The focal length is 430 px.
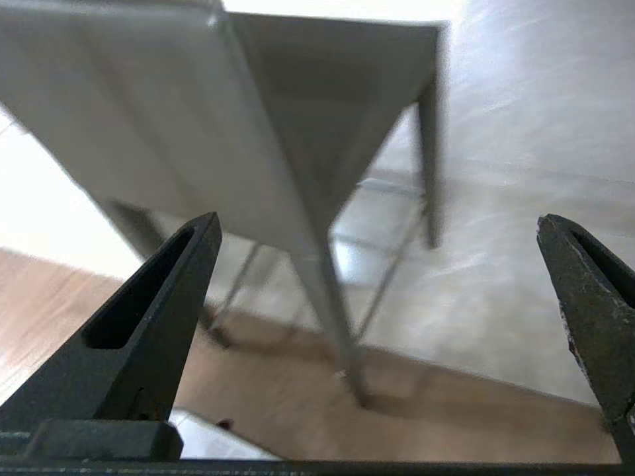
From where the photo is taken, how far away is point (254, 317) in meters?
1.01

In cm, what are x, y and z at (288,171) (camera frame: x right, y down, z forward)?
(-2.3, -5.5, 35.7)

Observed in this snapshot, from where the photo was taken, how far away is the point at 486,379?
0.83 m

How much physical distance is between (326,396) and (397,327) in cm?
21.3

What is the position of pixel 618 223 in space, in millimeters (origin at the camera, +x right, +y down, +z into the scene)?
(732, -36, 979)

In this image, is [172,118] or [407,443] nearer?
[172,118]

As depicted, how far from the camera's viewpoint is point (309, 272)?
0.47 meters

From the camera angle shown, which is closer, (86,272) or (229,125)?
(229,125)

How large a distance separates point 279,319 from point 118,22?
790mm

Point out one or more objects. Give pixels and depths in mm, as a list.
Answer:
- grey stool (186, 125): 338 mm

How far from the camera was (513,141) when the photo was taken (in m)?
1.20

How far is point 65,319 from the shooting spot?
3.653 feet

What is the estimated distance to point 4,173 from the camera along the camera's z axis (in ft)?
5.07

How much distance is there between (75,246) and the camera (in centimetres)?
126.0

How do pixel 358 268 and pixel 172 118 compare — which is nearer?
pixel 172 118

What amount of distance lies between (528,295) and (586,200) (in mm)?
331

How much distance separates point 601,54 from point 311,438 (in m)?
1.49

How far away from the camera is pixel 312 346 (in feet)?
3.09
